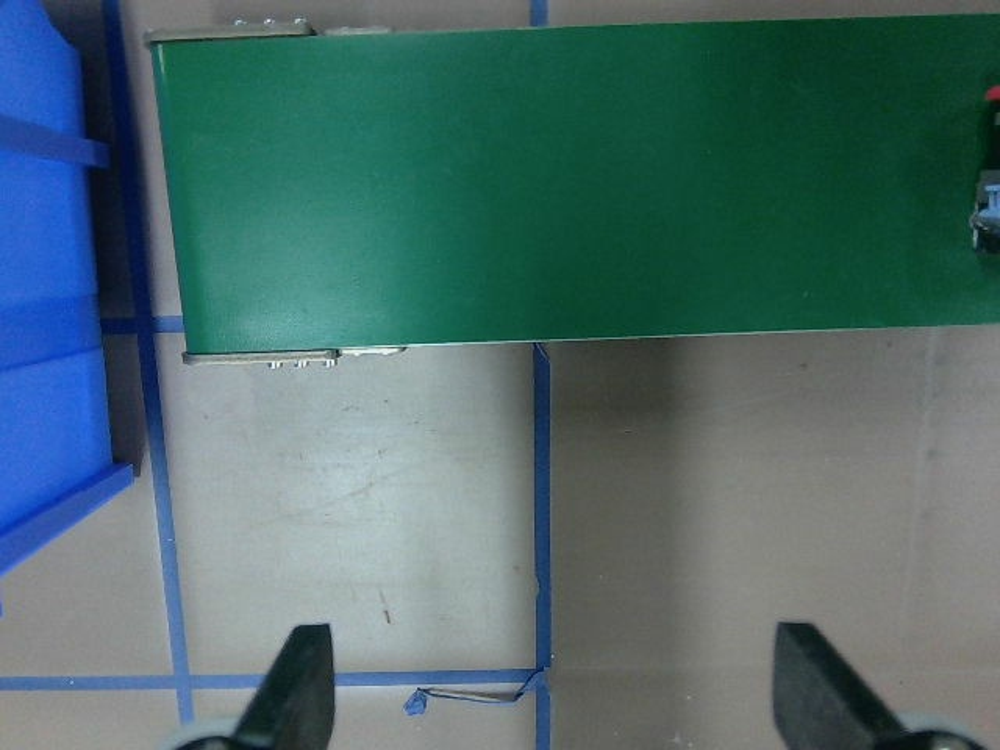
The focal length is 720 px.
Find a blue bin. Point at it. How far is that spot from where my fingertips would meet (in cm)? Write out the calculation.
Where the fingertips would meet: at (560, 637), depth: about 16.0 cm
Blue bin: at (60, 475), depth: about 39.0 cm
Forward = object depth - fingertip depth = 39.0 - 16.0 = 23.0 cm
Right of the fingertips: about -25.2 cm
Down from the fingertips: about -0.5 cm
Total distance = sqrt(forward^2 + right^2 + down^2) = sqrt(23.0^2 + (-25.2)^2 + (-0.5)^2) = 34.1 cm
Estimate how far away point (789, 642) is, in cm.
13.8
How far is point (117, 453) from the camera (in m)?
0.45
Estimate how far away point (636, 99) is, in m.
0.35
